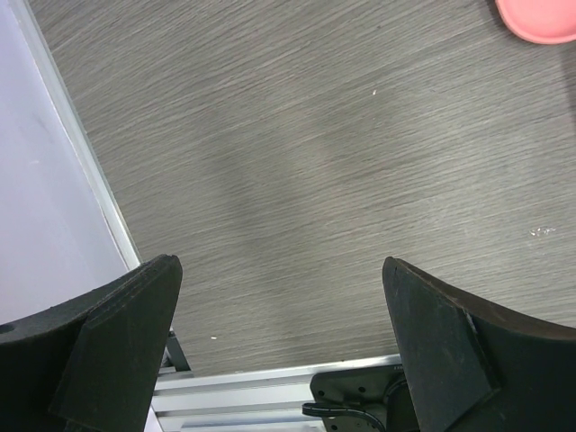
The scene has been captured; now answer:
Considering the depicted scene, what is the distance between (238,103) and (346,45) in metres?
0.095

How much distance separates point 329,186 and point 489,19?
15.4cm

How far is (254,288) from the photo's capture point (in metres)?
0.335

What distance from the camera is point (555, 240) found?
0.249 m

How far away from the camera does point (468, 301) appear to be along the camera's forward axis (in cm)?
9.3

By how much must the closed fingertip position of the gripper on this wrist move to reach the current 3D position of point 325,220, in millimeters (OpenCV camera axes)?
(34, -16, 146)

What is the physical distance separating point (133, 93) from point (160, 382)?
31.9 centimetres

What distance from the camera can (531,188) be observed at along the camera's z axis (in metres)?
0.244

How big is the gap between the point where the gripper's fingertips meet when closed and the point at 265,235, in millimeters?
167

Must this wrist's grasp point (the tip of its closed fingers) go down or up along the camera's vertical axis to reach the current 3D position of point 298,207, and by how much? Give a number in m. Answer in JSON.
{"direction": "up", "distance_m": 0.027}

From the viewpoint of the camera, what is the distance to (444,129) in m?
0.251

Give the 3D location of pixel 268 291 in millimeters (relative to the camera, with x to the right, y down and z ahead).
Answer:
(-19, 68, 331)

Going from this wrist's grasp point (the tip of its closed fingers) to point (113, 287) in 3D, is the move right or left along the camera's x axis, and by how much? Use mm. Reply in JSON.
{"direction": "left", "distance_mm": 48}

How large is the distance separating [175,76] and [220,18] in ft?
0.201

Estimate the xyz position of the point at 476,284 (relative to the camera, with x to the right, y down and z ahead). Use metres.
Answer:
(0.146, 0.052, 0.273)

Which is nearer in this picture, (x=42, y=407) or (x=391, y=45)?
(x=42, y=407)

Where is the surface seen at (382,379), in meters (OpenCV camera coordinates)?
(0.084, 0.146, 0.318)

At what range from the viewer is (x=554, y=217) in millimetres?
245

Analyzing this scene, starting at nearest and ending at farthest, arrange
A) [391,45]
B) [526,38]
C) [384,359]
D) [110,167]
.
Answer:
[526,38], [391,45], [384,359], [110,167]

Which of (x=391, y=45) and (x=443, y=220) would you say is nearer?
(x=391, y=45)

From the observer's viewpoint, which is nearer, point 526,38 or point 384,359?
point 526,38

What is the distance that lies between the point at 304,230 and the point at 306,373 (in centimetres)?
14.7

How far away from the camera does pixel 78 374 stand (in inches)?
3.00

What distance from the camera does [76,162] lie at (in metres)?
0.382

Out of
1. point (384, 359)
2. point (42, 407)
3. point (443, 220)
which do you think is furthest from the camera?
point (384, 359)

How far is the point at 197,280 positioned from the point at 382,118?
22.9 cm

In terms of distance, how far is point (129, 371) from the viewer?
10.0 cm
